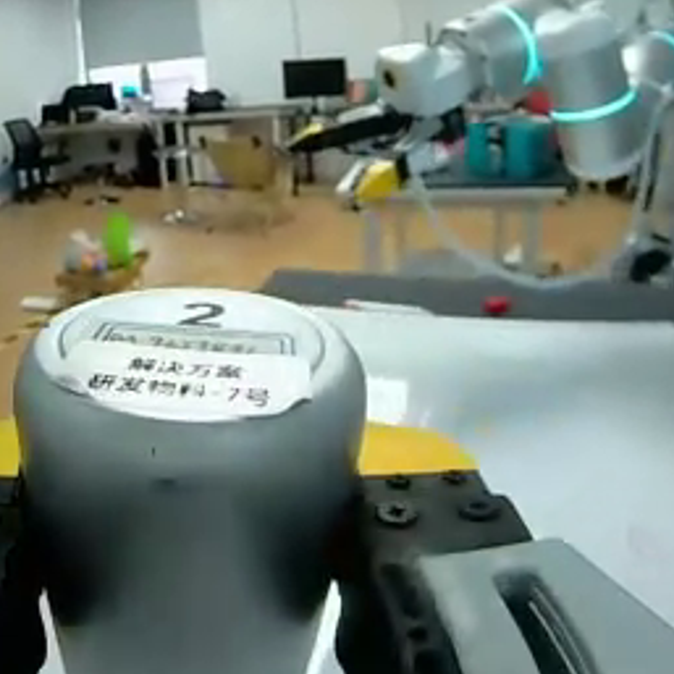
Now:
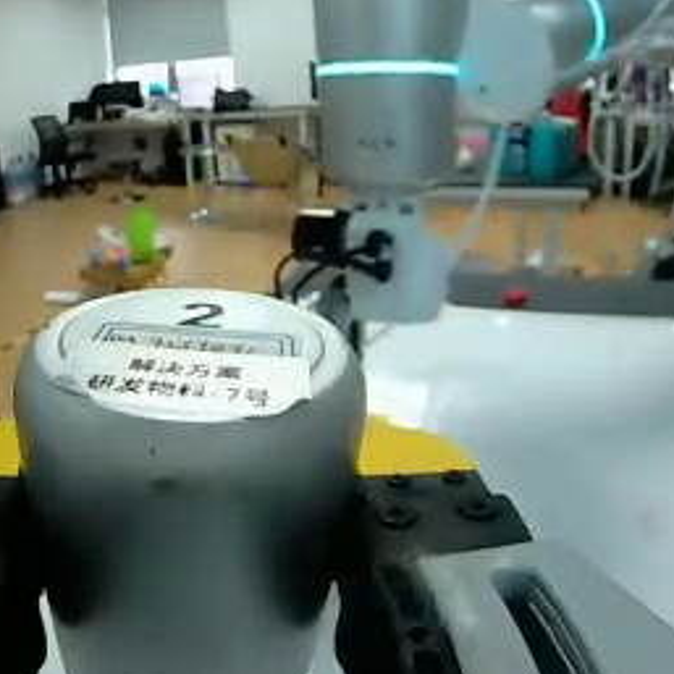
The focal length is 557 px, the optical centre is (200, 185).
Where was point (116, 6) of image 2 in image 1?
[88, 8]
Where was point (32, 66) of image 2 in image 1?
[4, 70]
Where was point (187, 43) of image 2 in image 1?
[159, 44]
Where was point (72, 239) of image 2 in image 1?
[47, 245]
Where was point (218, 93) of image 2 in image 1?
[191, 94]
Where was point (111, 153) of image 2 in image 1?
[85, 156]
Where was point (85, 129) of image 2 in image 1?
[58, 133]
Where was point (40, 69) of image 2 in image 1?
[12, 73]
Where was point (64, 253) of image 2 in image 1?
[39, 258]
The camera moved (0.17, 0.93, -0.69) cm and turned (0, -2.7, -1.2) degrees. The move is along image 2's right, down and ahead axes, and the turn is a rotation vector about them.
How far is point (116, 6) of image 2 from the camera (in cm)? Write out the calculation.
In image 1: (88, 8)
Lens distortion: too large to triangulate
Depth ≈ 603.6 cm
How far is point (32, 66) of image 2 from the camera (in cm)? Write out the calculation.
In image 1: (4, 70)
Lens distortion: too large to triangulate
Depth ≈ 554.1 cm
